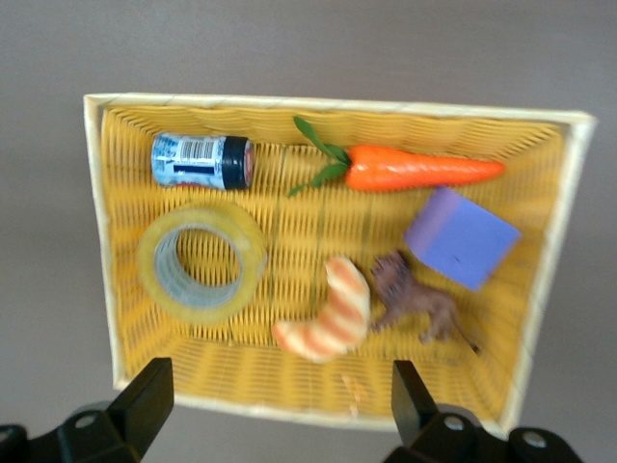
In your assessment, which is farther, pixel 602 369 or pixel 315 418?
pixel 602 369

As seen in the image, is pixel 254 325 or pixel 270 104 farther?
pixel 254 325

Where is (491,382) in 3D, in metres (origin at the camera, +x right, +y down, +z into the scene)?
(0.174, 0.144, 0.358)

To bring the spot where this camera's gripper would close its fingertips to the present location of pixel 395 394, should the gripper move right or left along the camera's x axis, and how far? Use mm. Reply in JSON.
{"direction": "right", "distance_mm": 43}

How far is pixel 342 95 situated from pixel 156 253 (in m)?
0.220

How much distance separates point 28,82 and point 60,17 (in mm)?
68

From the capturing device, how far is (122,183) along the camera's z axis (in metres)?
0.328

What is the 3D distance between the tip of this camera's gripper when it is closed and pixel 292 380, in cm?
23.7

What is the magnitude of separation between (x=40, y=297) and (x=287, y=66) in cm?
36.6

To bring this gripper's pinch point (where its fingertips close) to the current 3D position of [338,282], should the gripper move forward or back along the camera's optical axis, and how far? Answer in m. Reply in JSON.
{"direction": "forward", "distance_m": 0.195}

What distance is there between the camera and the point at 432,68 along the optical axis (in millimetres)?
328

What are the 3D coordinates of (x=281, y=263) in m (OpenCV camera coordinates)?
(-0.030, 0.032, 0.385)

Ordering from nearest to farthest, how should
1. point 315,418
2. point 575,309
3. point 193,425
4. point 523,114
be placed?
point 523,114
point 315,418
point 575,309
point 193,425

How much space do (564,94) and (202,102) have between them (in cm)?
31.2

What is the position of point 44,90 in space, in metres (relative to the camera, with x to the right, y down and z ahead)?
(-0.253, -0.136, 0.351)

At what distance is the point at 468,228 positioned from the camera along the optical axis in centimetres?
30.4

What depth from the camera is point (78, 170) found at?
0.370 metres

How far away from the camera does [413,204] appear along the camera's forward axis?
35.9cm

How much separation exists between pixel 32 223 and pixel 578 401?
622 mm

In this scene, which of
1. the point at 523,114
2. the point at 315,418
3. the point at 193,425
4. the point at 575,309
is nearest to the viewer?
the point at 523,114

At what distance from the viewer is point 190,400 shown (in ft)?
1.196

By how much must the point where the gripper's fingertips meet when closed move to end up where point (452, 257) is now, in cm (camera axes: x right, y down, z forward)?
(12.9, -4.0, 14.6)

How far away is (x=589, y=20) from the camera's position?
1.024 feet

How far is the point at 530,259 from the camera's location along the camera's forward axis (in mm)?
316

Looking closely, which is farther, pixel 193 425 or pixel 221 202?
pixel 193 425

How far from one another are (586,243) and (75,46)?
519 millimetres

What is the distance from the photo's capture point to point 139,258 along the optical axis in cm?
33.7
